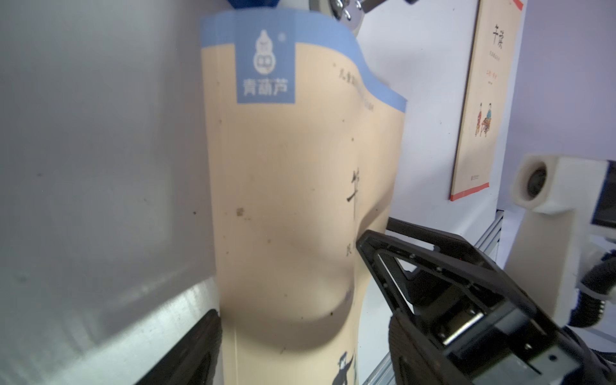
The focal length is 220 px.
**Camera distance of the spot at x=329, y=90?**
about 0.081 metres

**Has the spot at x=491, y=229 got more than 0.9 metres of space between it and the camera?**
no

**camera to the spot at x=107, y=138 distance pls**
about 0.082 metres

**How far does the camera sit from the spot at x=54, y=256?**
about 0.079 metres

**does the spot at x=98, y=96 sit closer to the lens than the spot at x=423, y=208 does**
yes

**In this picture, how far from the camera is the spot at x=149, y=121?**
about 0.088 metres

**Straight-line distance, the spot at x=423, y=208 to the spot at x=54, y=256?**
about 0.290 metres

